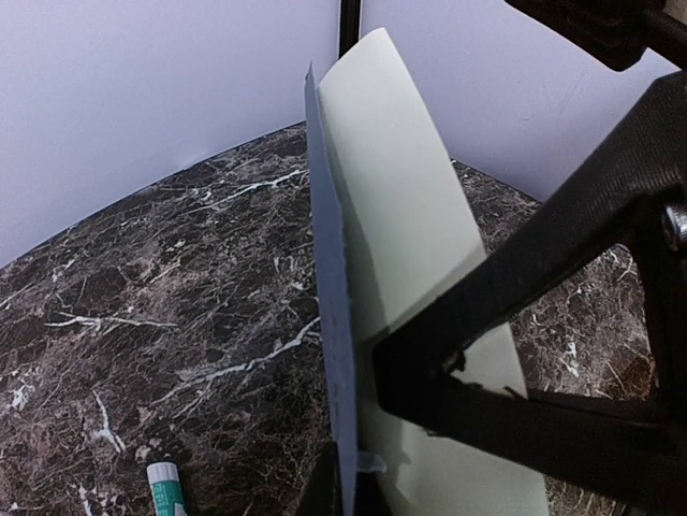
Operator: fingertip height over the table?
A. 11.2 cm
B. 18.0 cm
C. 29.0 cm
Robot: B
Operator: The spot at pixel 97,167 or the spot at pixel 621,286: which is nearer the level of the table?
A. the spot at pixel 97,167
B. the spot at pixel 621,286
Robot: B
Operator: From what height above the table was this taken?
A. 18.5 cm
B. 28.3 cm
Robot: B
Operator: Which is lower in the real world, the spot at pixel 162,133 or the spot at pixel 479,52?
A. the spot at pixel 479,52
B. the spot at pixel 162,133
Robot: B
